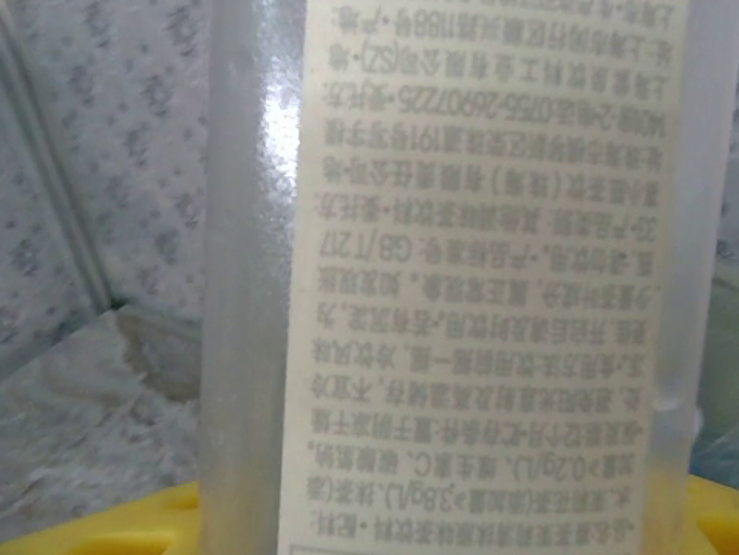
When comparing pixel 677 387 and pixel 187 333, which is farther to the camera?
pixel 187 333

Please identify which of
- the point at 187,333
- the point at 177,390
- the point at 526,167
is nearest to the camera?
the point at 526,167

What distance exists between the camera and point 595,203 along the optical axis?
2.31 inches

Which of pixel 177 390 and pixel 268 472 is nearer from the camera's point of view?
pixel 268 472

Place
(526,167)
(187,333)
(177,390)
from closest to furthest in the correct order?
(526,167), (177,390), (187,333)

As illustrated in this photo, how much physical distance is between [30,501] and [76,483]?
3.9cm

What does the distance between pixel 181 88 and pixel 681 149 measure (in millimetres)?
600

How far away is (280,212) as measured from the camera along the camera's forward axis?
2.41 inches

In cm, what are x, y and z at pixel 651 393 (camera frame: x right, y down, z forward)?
(3.0, 1.2, 6.1)

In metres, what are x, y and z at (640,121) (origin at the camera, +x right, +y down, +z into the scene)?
(0.027, -0.016, 0.059)

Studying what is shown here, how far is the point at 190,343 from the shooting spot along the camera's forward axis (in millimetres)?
751

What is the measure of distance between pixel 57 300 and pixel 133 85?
0.343 meters

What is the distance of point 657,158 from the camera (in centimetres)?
5.9

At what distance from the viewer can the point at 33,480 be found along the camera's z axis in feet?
1.973

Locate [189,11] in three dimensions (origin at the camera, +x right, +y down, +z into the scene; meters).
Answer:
(-0.158, -0.235, 0.538)

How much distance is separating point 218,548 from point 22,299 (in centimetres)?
82.6

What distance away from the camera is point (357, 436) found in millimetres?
59

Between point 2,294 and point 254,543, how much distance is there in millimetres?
818

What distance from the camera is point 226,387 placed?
0.065 m

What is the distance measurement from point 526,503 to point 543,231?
2.7 centimetres

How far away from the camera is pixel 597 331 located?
0.196ft

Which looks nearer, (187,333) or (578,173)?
(578,173)

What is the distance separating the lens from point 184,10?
21.27 inches
